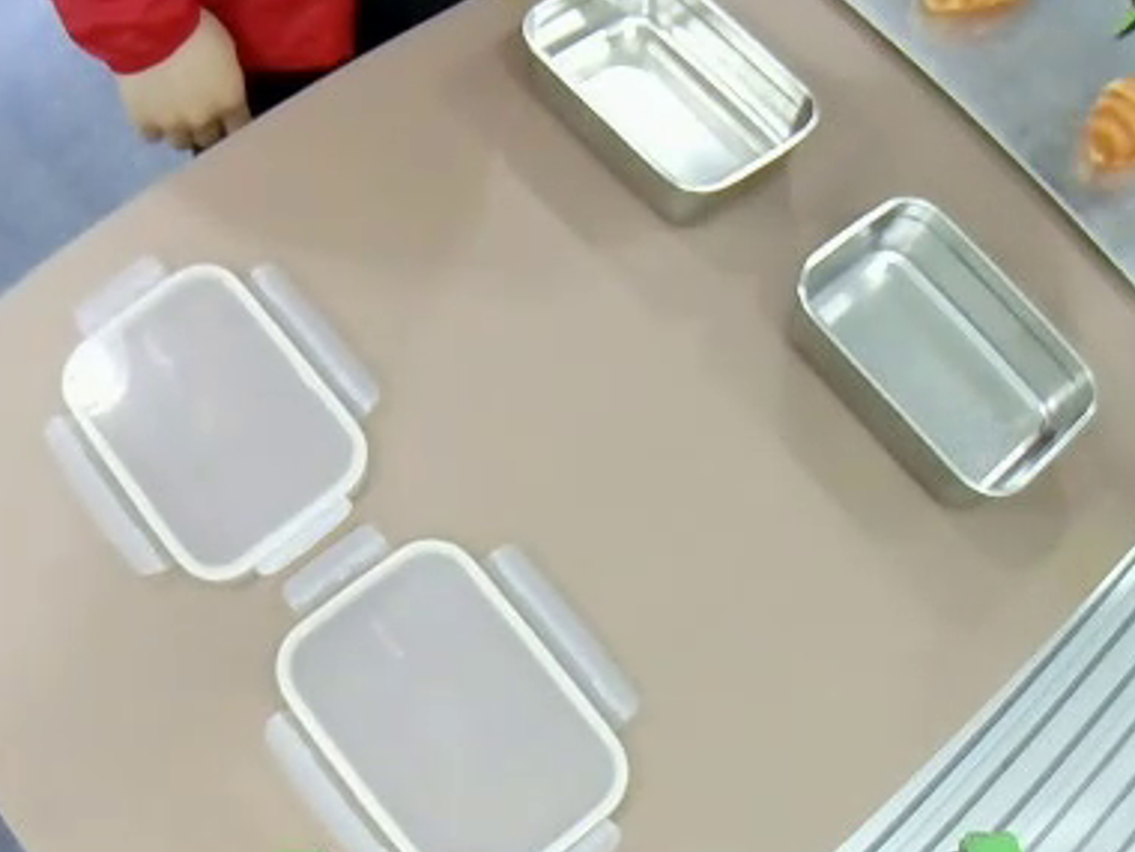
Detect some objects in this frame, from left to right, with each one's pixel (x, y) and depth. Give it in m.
1. clear plastic lid: [201, 408]; 0.599 m
2. rectangular metal container: [927, 342]; 0.682 m

